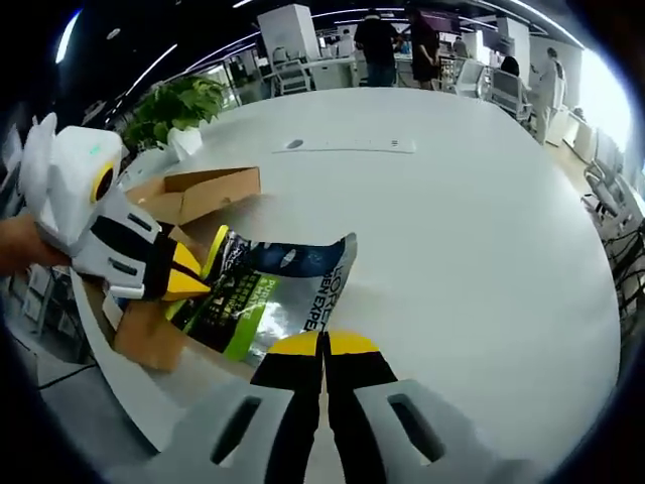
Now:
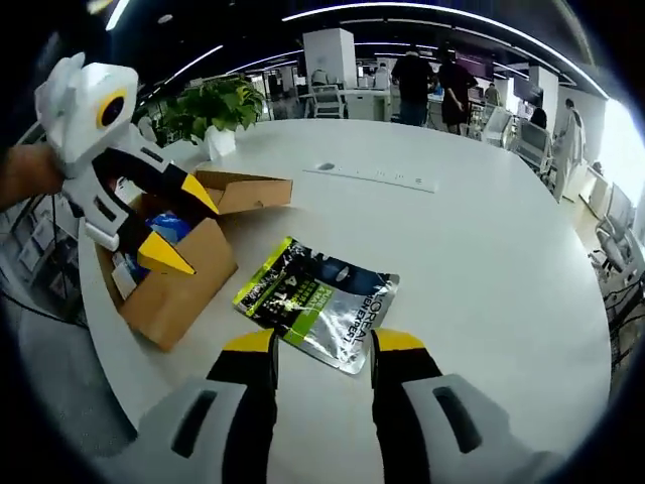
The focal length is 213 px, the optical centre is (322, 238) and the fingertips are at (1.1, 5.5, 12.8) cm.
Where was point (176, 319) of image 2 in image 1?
[170, 338]
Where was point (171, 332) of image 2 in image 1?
[169, 353]
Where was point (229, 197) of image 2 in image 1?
[191, 202]
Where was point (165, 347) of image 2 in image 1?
[166, 369]
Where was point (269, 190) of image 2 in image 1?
[235, 183]
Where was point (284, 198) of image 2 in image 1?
[252, 187]
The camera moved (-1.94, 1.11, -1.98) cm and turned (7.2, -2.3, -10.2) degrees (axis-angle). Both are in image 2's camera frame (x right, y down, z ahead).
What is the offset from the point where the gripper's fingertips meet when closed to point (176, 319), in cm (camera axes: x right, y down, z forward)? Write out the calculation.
Same point in image 1: (170, 338)
Lens distortion: too large to triangulate
Depth by eye ≈ 18.5 cm
Right of the camera ≈ -16.4 cm
Down from the camera ≈ 9.1 cm
From the fingertips = (right, down, depth) - fingertips = (-16.4, 9.1, 18.5) - (1.1, 5.5, 12.8) = (-17.5, 3.6, 5.7) cm
If I closed now, would that point be between the fingertips? no
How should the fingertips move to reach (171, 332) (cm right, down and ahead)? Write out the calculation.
Same point in image 1: (169, 353)
Lens distortion: too large to triangulate
Depth by eye ≈ 17.8 cm
Right of the camera ≈ -17.0 cm
Down from the camera ≈ 10.6 cm
From the fingertips = (right, down, depth) - fingertips = (-17.0, 10.6, 17.8) - (1.1, 5.5, 12.8) = (-18.1, 5.1, 5.0) cm
If I closed now, would that point be between the fingertips? no
